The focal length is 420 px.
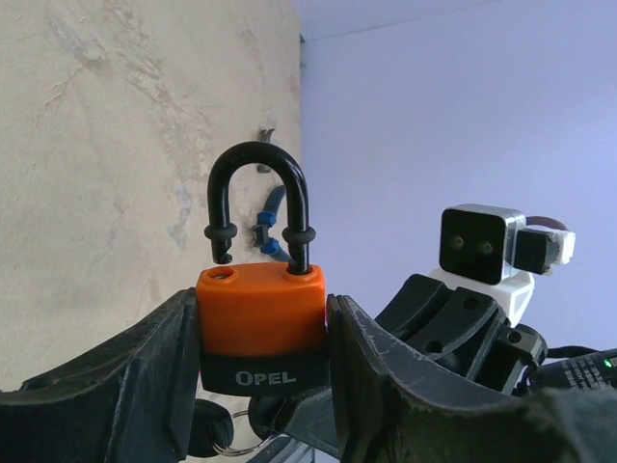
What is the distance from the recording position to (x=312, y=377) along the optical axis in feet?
0.451

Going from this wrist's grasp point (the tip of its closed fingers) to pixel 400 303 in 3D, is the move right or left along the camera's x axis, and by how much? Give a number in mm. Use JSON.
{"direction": "right", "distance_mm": 64}

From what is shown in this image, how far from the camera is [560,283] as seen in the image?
2.034ft

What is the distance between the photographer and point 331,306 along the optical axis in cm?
12.9

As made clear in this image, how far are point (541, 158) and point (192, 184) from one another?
1.802 ft

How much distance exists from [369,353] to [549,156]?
68.8cm

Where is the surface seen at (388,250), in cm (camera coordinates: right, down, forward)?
(13.4, 3.2, 70.7)

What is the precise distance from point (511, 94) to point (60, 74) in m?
0.673

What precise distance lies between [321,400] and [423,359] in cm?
8.7

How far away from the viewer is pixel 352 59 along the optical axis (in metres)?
0.801

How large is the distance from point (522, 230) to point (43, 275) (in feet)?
0.913

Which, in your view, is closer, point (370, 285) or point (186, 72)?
point (186, 72)

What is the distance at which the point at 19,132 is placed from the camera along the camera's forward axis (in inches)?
8.94

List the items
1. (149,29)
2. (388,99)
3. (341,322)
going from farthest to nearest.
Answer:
(388,99)
(149,29)
(341,322)

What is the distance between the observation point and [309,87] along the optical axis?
0.816m

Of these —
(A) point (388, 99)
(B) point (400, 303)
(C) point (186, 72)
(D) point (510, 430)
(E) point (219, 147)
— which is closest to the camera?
(D) point (510, 430)

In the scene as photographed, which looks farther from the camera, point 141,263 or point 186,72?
point 186,72

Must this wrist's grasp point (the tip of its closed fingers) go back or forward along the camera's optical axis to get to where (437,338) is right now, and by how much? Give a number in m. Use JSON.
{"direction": "forward", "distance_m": 0.049}

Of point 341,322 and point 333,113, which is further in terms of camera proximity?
point 333,113

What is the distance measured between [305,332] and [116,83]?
0.868 ft

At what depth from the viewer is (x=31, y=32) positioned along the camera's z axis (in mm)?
237

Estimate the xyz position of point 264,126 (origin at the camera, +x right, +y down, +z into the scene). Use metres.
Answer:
(-0.063, -0.147, 0.583)

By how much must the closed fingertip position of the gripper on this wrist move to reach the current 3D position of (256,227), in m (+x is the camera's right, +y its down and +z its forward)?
(-0.050, -0.031, 0.370)

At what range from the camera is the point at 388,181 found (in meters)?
0.730

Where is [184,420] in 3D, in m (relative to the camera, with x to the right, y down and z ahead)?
(-0.034, 0.051, 0.110)

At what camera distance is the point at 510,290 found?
0.766 feet

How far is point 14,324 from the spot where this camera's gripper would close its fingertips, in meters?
0.165
